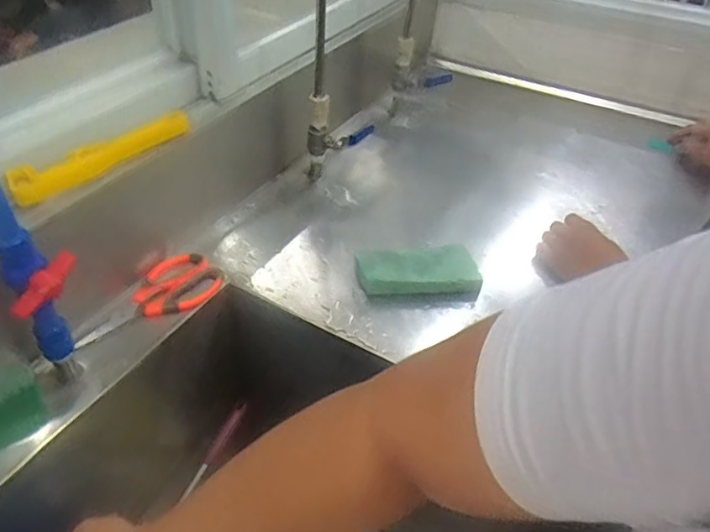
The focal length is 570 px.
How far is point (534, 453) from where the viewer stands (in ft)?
0.786

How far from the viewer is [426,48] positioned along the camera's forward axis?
119.5 centimetres

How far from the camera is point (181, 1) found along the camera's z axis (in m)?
0.709

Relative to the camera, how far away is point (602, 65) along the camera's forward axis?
1.086m

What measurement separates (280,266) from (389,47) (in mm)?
720

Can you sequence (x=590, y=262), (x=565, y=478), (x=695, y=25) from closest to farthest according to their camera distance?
(x=565, y=478)
(x=590, y=262)
(x=695, y=25)

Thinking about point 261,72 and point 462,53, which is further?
point 462,53

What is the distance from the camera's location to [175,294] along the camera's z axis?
25.88 inches

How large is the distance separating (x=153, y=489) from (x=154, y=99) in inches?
22.17

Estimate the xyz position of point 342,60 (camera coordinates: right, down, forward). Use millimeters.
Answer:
(-25, -397, 1109)

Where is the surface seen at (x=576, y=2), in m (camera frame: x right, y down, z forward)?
(0.399, -0.477, 1.056)

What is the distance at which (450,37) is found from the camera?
1.169 m

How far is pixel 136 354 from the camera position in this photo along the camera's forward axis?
59.8 cm

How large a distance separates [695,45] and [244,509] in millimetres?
1048

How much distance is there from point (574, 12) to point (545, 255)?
0.584 m

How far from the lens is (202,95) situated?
0.765 m

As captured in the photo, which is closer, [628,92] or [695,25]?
[695,25]

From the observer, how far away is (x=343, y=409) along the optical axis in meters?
0.327

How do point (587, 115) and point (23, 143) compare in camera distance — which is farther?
point (587, 115)

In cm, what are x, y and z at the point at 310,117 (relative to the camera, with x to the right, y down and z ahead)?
(-6.3, -20.9, 80.1)

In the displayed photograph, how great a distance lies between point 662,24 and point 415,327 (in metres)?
0.737

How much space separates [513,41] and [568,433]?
3.486 feet

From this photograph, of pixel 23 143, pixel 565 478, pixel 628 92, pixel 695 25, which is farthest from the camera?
pixel 628 92
